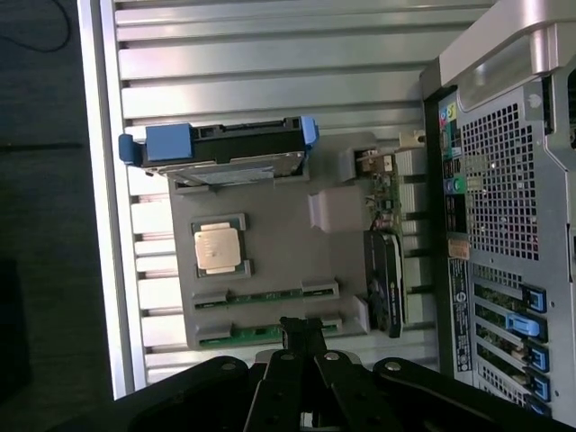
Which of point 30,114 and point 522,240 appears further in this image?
point 30,114

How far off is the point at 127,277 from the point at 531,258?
1.188ft

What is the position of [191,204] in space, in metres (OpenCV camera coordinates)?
(-0.098, -0.016, 0.362)

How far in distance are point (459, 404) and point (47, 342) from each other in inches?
57.69

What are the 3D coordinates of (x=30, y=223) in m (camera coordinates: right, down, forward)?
(-0.877, 0.012, 1.195)

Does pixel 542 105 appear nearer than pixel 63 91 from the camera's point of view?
Yes

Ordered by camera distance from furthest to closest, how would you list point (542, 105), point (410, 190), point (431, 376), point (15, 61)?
point (15, 61) > point (410, 190) > point (542, 105) > point (431, 376)

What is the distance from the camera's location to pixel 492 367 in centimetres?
32.9

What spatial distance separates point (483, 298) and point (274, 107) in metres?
0.277

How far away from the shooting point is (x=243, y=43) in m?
0.367

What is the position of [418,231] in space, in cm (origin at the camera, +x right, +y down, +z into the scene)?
(14.0, 1.2, 37.9)

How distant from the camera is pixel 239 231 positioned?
35.7cm

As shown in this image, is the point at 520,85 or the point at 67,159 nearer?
the point at 520,85

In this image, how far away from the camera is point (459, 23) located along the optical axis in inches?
14.71

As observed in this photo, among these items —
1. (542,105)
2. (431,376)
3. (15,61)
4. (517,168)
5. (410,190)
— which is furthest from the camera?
(15,61)

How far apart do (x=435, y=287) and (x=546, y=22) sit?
25.2 centimetres

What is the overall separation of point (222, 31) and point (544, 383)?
1.353ft

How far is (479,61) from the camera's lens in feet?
0.862

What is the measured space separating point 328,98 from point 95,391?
131.0 cm

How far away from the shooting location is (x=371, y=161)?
12.28 inches

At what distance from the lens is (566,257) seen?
213mm

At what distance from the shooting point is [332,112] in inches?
14.67

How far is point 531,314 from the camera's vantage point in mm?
247
